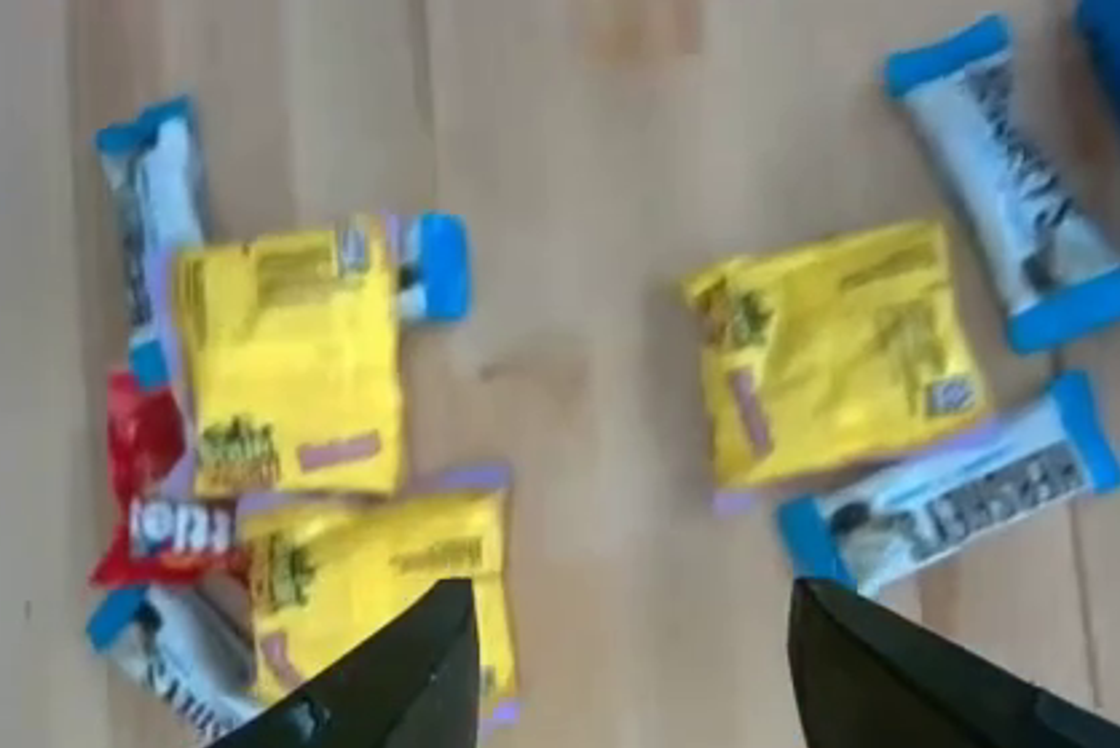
Input: Does the yellow candy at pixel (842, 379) have to move left or right to be centred horizontally in the picture?
Output: left
Input: Is the yellow candy small enough across to fit between gripper fingers set to 1in? Yes or no?
Output: No
